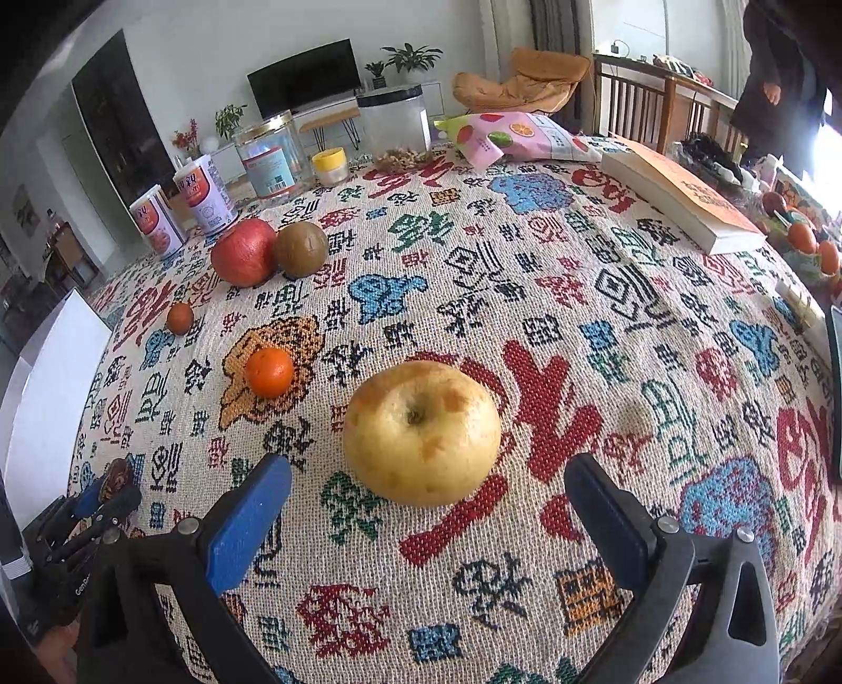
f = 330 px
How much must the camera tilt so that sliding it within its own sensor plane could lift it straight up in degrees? 51
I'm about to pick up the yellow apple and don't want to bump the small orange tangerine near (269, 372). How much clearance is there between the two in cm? 7.7
